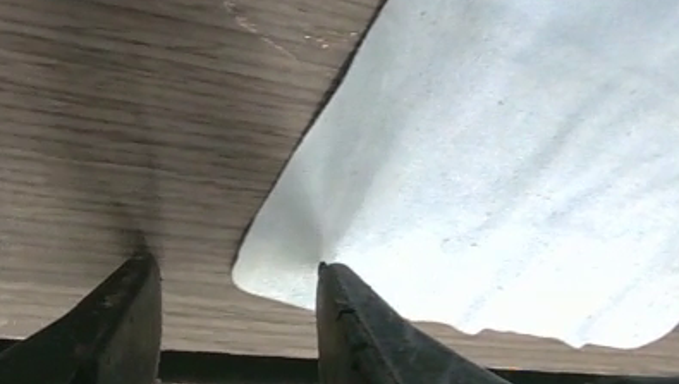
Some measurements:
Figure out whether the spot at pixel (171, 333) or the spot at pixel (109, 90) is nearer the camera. spot at pixel (109, 90)
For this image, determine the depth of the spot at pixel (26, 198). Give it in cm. 13
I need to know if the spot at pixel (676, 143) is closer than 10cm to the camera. No
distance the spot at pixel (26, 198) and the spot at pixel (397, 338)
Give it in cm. 7
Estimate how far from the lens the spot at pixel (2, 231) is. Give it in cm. 13
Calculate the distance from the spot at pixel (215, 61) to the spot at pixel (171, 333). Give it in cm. 7
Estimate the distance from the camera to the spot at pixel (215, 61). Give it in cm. 12
